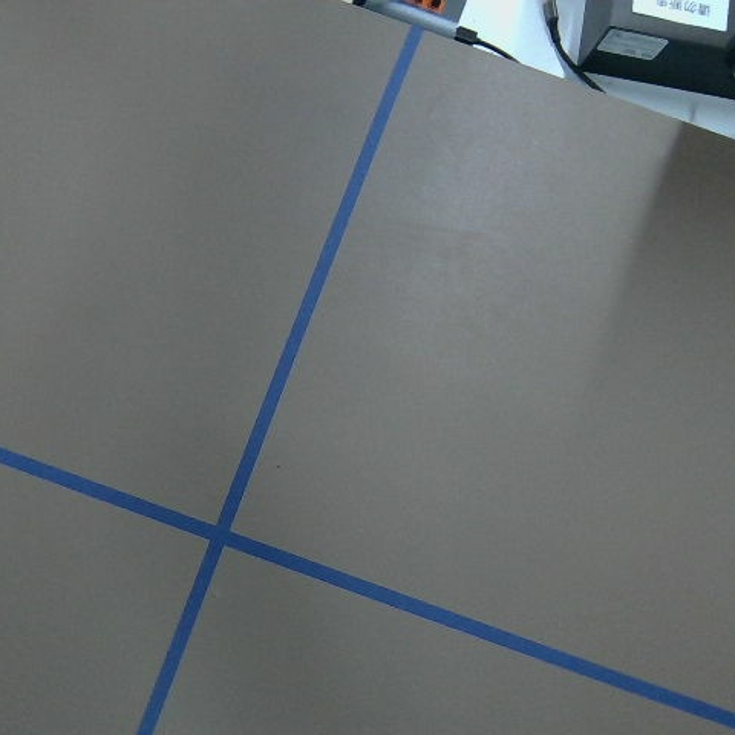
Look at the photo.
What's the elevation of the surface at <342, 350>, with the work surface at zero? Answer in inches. 0.0
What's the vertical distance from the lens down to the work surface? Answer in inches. 19.4
